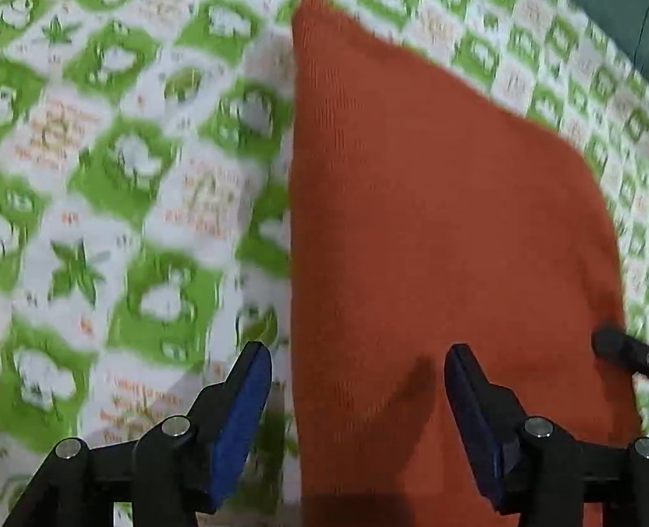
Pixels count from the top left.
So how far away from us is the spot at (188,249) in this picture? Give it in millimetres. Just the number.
151
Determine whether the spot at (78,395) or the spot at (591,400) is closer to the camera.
spot at (78,395)
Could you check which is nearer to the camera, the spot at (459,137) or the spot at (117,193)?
spot at (117,193)
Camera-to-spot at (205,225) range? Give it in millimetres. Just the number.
155
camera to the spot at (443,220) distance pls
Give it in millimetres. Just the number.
159
